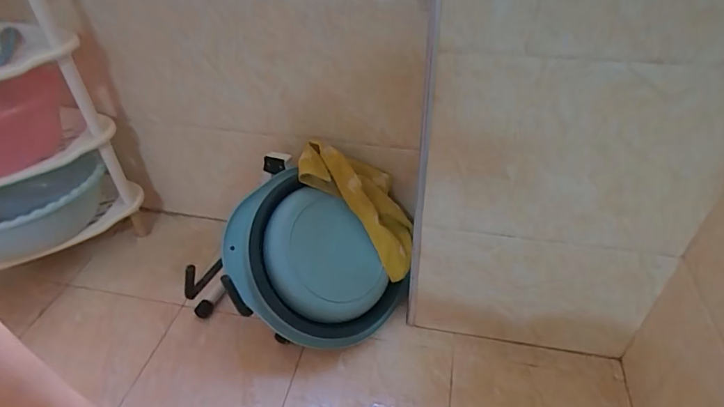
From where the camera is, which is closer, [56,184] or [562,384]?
[562,384]

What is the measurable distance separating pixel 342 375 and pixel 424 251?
287 millimetres

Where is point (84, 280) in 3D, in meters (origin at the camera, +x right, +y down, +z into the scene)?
(-0.647, 0.179, 1.033)

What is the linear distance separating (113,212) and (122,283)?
0.170m

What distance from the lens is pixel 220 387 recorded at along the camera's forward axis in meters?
0.834

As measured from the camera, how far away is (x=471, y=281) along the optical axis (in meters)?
0.810

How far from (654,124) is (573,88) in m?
0.119

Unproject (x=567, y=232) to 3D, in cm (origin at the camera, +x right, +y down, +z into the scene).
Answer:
(32.3, 4.5, 69.6)

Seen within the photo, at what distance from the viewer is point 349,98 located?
2.924ft

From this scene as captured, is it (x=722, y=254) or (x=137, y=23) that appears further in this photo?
(x=137, y=23)

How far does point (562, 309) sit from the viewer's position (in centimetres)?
80.6

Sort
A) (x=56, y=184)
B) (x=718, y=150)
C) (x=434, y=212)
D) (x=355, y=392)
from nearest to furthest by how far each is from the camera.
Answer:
1. (x=718, y=150)
2. (x=434, y=212)
3. (x=355, y=392)
4. (x=56, y=184)

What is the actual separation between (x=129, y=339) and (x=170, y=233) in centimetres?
29.4

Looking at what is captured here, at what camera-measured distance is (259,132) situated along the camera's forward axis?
3.172 feet

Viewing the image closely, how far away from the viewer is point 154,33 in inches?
34.58

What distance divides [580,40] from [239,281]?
66.3 cm

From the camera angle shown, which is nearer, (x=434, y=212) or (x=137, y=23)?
(x=434, y=212)

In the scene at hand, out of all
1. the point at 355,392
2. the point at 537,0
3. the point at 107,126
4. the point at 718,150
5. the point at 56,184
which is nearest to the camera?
the point at 537,0

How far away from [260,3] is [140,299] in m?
0.691

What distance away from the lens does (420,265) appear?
81.7cm

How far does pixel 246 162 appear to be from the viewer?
1019mm

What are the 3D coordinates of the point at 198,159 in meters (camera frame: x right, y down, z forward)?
(-0.381, -0.102, 1.034)

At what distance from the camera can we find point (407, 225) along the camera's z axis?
0.948 meters
